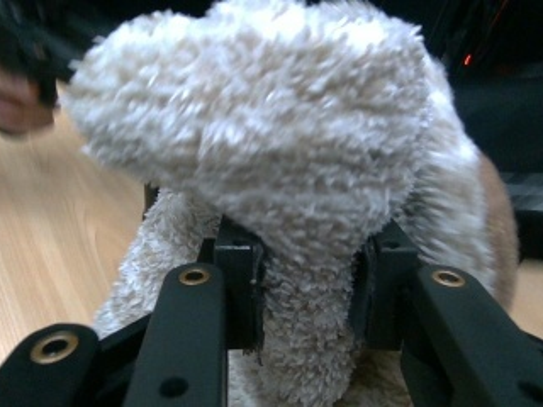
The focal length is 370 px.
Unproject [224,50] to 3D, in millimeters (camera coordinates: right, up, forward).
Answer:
(-10, 32, 75)

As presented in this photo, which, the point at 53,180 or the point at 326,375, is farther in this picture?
the point at 53,180

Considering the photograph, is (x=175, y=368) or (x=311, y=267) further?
(x=311, y=267)

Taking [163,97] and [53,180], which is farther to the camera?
[53,180]

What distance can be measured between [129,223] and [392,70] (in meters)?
0.31

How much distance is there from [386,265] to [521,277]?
38.1cm

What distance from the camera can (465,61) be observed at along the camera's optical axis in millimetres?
1864

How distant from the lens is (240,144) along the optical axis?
2.85 inches

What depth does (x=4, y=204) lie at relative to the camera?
0.32 metres

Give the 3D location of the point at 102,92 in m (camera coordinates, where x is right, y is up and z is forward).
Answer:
(-0.035, 0.023, 0.076)

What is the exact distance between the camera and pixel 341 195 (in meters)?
0.08

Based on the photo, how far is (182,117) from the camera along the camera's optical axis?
7.4 cm

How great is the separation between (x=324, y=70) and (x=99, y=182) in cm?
34.6

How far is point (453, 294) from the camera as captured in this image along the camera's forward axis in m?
0.07

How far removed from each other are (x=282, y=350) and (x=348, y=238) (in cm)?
3.5

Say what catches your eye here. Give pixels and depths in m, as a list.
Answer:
- wooden counter [12, 255]: 0.288 m
- cloth [268, 160]: 0.074 m

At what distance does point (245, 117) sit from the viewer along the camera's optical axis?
73 mm

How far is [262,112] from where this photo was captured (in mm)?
73
